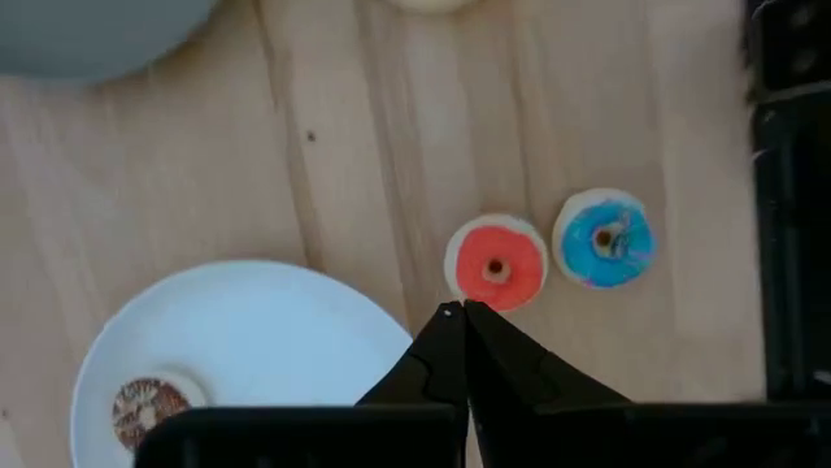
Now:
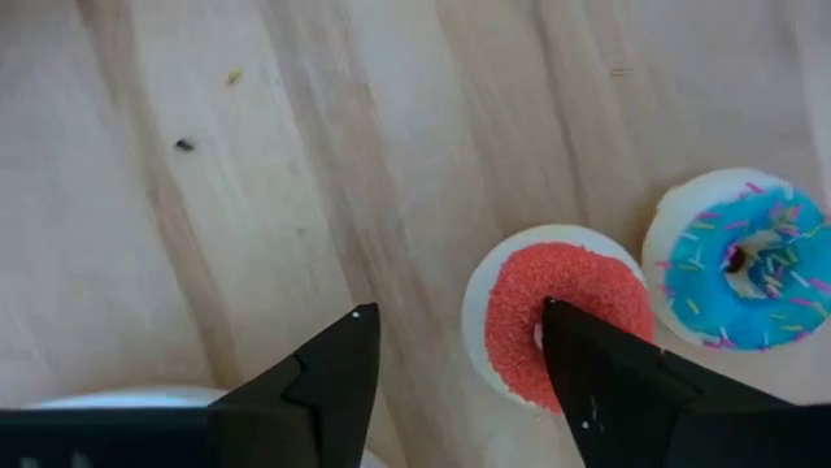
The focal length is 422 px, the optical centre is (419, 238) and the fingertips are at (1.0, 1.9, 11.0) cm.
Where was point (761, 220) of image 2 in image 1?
[612, 217]
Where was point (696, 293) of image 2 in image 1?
[576, 254]
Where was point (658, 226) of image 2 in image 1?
[563, 214]
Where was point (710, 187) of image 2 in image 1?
[590, 197]
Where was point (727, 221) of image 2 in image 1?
[595, 216]
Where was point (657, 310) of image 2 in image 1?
[558, 261]
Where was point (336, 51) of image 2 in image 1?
[402, 94]
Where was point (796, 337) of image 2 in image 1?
[625, 281]
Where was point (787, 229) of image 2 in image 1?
[625, 223]
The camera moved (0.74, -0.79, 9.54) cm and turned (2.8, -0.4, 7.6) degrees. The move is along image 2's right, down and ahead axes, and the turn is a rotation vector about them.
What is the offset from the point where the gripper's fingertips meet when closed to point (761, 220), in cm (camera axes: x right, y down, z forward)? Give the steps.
Same point in image 1: (612, 217)
Lens distortion: small
With the camera's turn undone = (612, 217) rotated by (-2.8, 0.4, -7.6) degrees = (612, 212)
Parallax in x = 612 − 761 = -149 px
Pixels from centre = 612 − 419 = 193 px
Depth = (focal length × move right − pixels from centre × move ahead) ÷ parallax = (422 × 0.74 − 193 × 9.54) ÷ (-149) = (312.28 − 1841.22) ÷ (-149) = -1528.94 ÷ (-149) = 10.3 cm
Right of the camera ≈ 8.5 cm
Down from the camera ≈ -0.4 cm
Offset = (right, down, depth) − fingertips = (8.5, -0.4, 10.3) − (1.0, 1.9, 11.0) = (7.5, -2.3, -0.7) cm
Between the fingers? no
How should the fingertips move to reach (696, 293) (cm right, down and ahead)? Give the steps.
Same point in image 1: (576, 254)
Lens distortion: small
With the camera's turn undone = (576, 254) rotated by (-2.8, 0.4, -7.6) degrees = (582, 253)
Parallax in x = 582 − 696 = -114 px
Pixels from centre = 582 − 419 = 163 px
Depth = (focal length × move right − pixels from centre × move ahead) ÷ parallax = (422 × 0.74 − 163 × 9.54) ÷ (-114) = (312.28 − 1555.02) ÷ (-114) = -1242.74 ÷ (-114) = 10.9 cm
Right of the camera = (x − centre x) × depth ÷ focal length = (696 − 419) × 10.9 ÷ 422 = 7.2 cm
Down from the camera = (y − centre y) × depth ÷ focal length = (293 − 238) × 10.9 ÷ 422 = 1.4 cm
Offset = (right, down, depth) − fingertips = (7.2, 1.4, 10.9) − (1.0, 1.9, 11.0) = (6.2, -0.5, -0.1) cm
Between the fingers? no
